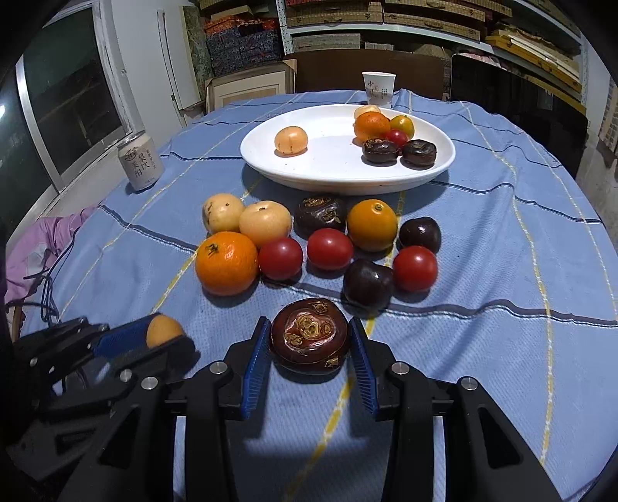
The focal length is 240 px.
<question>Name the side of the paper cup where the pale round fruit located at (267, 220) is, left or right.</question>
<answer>left</answer>
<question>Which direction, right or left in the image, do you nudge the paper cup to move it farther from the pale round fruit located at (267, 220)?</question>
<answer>right</answer>
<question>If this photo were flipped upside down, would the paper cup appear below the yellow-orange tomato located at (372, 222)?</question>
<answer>yes</answer>
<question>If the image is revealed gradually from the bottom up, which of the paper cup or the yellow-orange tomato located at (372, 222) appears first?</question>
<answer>the yellow-orange tomato</answer>
